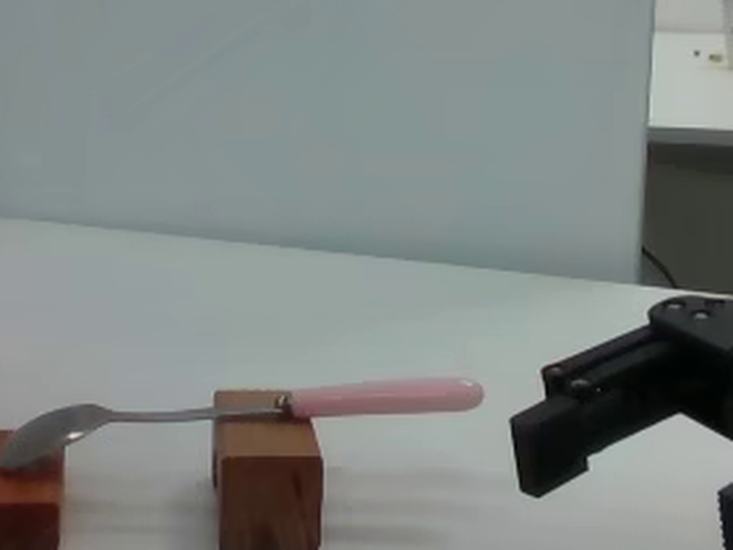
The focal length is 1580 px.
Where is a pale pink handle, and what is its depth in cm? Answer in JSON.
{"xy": [403, 392], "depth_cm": 49.9}
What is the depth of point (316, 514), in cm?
46.2
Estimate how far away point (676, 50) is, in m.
2.488
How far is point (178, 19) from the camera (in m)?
0.877
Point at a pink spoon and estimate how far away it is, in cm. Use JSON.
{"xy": [50, 431], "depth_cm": 48.0}
